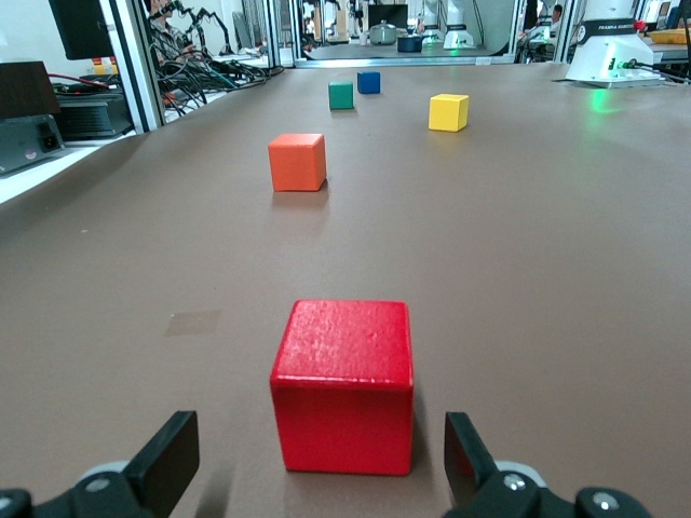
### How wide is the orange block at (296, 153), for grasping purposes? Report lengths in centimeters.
5.8

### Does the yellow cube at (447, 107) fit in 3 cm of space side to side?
No.

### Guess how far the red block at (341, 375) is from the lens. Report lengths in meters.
0.145

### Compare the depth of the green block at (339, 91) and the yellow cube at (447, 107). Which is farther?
green block

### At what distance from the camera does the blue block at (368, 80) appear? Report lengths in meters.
1.067

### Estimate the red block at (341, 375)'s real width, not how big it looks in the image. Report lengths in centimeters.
4.9

